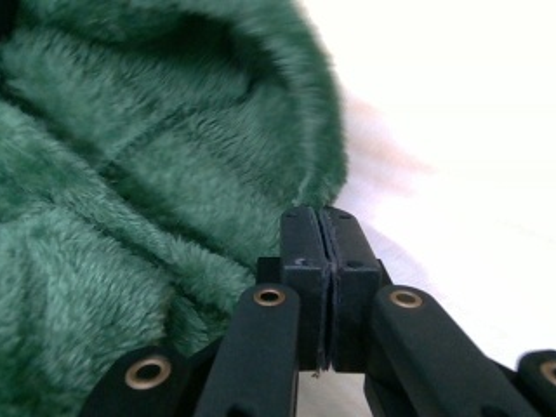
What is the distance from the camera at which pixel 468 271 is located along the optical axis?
0.390ft

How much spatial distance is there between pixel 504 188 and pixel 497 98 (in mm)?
41

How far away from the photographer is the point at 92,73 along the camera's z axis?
117 millimetres

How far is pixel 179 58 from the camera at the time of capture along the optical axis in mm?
119

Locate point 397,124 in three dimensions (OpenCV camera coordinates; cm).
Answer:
(4.6, -3.3, 14.6)

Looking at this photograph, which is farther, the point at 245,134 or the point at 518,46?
the point at 518,46

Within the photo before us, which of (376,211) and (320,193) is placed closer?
(320,193)

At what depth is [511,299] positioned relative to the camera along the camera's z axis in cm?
11.4

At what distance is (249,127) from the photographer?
114 millimetres

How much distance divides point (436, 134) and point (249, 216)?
0.277ft

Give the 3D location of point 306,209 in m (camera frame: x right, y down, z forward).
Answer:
(0.007, 0.000, 0.094)

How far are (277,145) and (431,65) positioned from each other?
9.2 centimetres

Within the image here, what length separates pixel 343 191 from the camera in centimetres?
13.6

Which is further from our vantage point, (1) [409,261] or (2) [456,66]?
(2) [456,66]

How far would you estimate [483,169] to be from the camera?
0.134 m

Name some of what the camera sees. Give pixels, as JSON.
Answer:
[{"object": "fleece", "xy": [86, 216]}]

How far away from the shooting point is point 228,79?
0.119 m

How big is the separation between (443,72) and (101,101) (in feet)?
0.432
